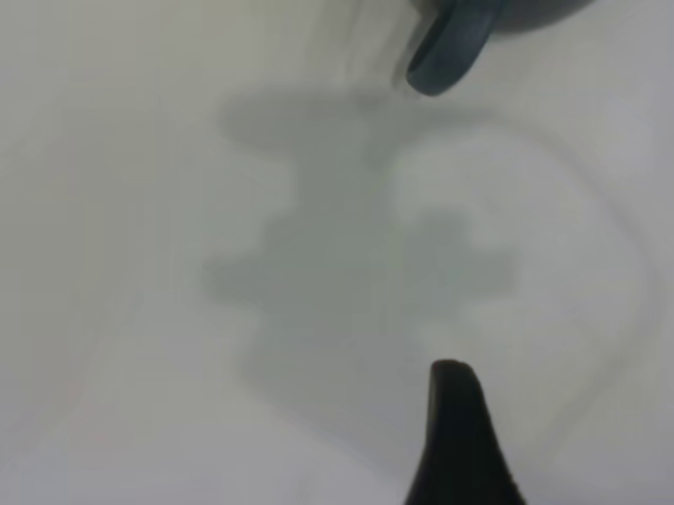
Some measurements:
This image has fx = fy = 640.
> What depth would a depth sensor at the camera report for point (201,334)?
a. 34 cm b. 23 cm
a
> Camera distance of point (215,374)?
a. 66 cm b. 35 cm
b
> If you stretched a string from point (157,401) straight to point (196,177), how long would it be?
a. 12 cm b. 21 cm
a
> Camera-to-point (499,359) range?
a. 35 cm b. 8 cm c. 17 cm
a
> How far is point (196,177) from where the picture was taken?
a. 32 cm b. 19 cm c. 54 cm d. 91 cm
a
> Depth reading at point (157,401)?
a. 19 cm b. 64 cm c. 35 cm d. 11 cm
c
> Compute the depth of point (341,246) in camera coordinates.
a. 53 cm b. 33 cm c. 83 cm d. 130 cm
b
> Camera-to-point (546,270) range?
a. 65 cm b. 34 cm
b
